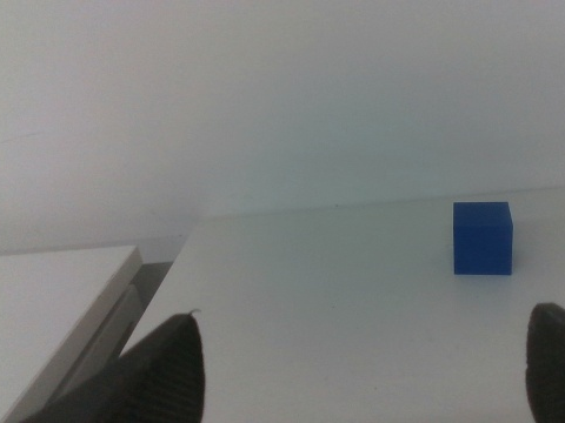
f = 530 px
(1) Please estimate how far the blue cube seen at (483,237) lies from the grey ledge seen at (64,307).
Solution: ~40.0 cm
